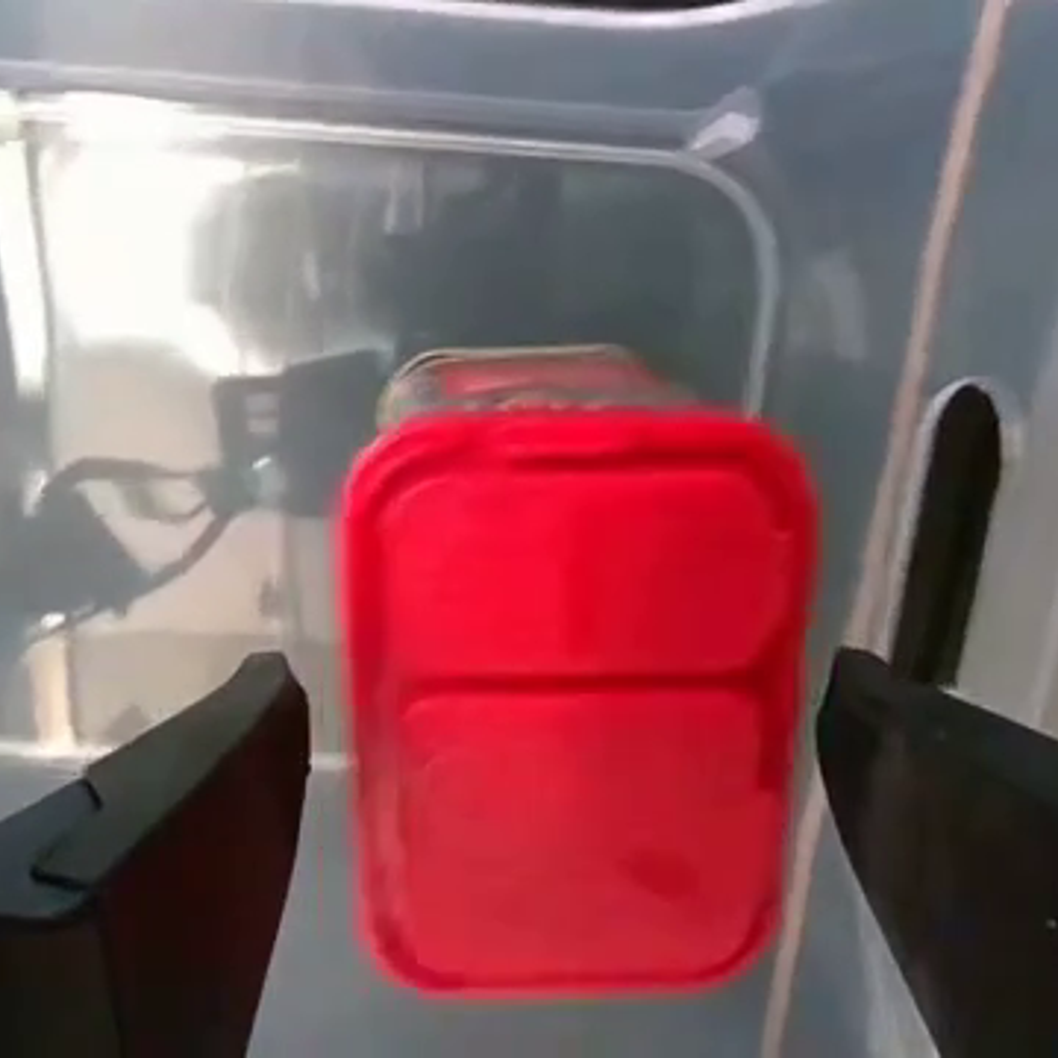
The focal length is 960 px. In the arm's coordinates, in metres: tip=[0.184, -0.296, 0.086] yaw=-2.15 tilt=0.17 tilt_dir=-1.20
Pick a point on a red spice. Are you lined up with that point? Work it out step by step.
Red spice: at (577, 692)
Spot straight below the gripper: (560, 712)
Gap right in the image ≈ 0.001 m
Gap up in the image ≈ 0.006 m
Image right, in the arm's axes = (cos(yaw), sin(yaw)) = (cos(-2.15), sin(-2.15)) = (-0.547, -0.837)
Image up, in the arm's axes = (-sin(yaw), cos(yaw)) = (0.837, -0.547)
Move = gap right * image right + gap up * image up = 0.001 * (-0.547, -0.837) + 0.006 * (0.837, -0.547) = (0.004, -0.004) m
Target = tip + move = (0.184, -0.296) + (0.004, -0.004) = (0.188, -0.300) m
Length of the move = sqrt(0.004^2 + (-0.004)^2) = 0.006 m
Lined up (within 0.02 m)? 0.006 < 0.02, so yes
